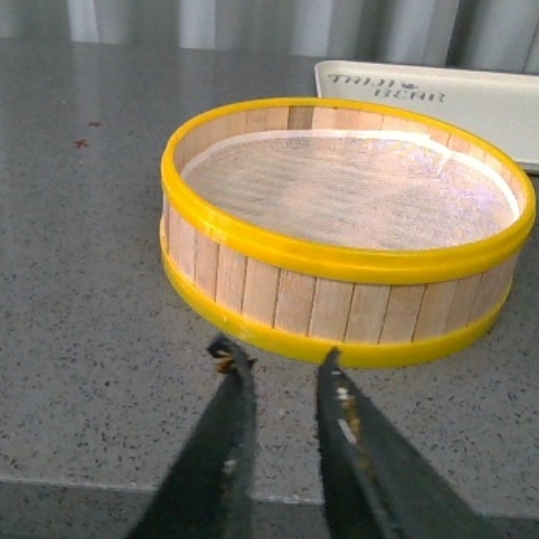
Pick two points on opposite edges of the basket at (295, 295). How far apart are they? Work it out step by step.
Real size ≈ 18.6 cm
Opposite edges: (163, 211), (518, 253)
Size in pixels = √((518 - 163)² + (253 - 211)²) = 357 px
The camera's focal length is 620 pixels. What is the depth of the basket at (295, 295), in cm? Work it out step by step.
Distance from the camera = focal length · real size / size in pixels = 620 · 18.6 / 357 = 32.3 cm
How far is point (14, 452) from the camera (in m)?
0.261
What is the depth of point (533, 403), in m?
0.298
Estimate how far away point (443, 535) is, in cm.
6.4
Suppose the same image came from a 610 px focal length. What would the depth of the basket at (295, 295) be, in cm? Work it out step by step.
Distance from the camera = focal length · real size / size in pixels = 610 · 18.6 / 357 = 31.8 cm
